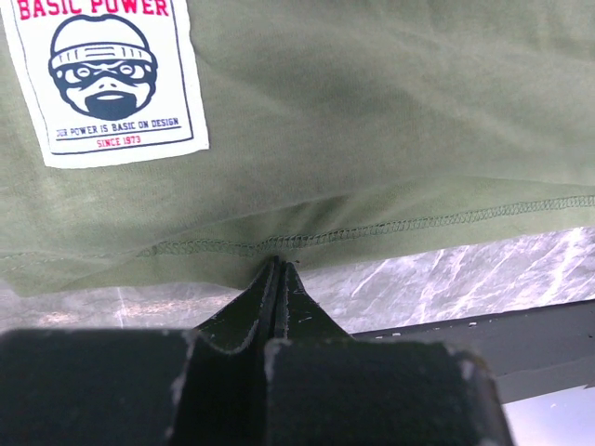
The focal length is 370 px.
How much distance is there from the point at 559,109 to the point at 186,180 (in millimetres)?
142

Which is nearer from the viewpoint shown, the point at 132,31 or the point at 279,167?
the point at 132,31

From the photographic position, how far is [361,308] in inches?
7.25

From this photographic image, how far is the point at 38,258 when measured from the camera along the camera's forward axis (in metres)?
0.119

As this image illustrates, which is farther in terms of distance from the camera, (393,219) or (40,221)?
(393,219)

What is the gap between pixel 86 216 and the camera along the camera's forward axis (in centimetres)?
11.3

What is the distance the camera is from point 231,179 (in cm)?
12.0

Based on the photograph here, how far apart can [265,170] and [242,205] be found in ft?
0.052

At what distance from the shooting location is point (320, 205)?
0.141m

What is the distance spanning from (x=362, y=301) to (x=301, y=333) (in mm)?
109

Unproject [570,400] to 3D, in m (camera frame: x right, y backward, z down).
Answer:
(0.264, -0.347, 0.168)

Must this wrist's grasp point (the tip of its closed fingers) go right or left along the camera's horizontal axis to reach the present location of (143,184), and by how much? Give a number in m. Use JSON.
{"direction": "left", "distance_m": 0.042}

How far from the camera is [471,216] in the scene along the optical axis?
0.542ft

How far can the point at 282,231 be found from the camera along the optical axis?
144 millimetres

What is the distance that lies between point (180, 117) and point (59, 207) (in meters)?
0.047

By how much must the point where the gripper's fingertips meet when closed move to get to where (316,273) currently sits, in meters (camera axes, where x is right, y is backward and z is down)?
(0.015, -0.012, 0.004)

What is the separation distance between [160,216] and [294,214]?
49mm

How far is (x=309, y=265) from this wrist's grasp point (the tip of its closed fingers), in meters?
0.013

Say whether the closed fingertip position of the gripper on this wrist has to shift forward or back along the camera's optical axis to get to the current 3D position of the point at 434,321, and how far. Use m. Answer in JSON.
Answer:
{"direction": "forward", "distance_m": 0.060}

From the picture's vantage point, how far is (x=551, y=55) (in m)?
0.129

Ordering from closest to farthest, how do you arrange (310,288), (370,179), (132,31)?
(132,31)
(370,179)
(310,288)

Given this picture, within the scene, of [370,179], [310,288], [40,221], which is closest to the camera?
[40,221]

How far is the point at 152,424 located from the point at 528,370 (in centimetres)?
32.7

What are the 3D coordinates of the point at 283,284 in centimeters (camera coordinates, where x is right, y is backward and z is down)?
(-0.4, -11.6, 1.9)

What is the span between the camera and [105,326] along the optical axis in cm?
15.3

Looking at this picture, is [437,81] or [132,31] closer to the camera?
[132,31]

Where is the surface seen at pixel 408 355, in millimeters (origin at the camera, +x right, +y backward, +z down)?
(10, -33, 12)
